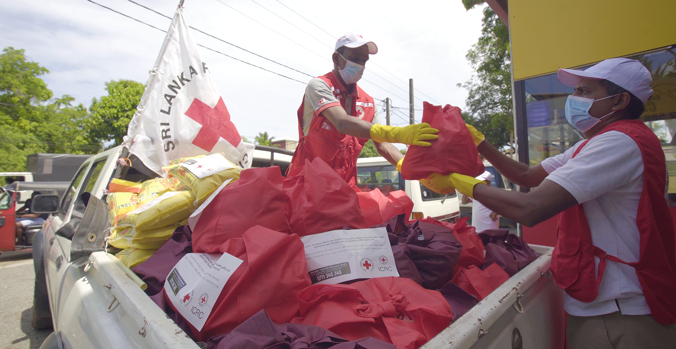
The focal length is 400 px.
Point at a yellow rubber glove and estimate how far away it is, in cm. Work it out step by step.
Pixel: (404, 134)
Endpoints: (370, 132), (438, 136)
Apparent span = √((438 − 370)² + (136 − 132)²) = 68 px
Real span ≈ 27.5 cm
Distance from the camera = focal length × real span / apparent span = 400 × 27.5 / 68 = 161.8 cm
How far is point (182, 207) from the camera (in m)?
1.733
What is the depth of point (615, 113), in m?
1.401
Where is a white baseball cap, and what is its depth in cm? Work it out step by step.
Pixel: (615, 76)
Endpoints: (558, 70), (652, 80)
Apparent span = √((652 − 558)² + (80 − 70)²) = 95 px
Real span ≈ 31.9 cm
Distance from the camera = focal length × real span / apparent span = 400 × 31.9 / 95 = 134.3 cm
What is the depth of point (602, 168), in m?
1.236
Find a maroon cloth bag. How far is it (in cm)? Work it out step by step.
Pixel: (243, 209)
Endpoints: (192, 242), (283, 179)
Apparent span = √((283 − 192)² + (242 − 179)²) = 111 px
Real span ≈ 39.6 cm
Distance from the camera = focal length × real span / apparent span = 400 × 39.6 / 111 = 142.7 cm
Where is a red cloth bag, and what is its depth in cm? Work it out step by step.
Pixel: (258, 281)
Endpoints: (204, 341), (299, 238)
Apparent span = √((299 − 204)² + (341 − 238)²) = 140 px
Real span ≈ 40.7 cm
Distance from the camera = focal length × real span / apparent span = 400 × 40.7 / 140 = 116.3 cm
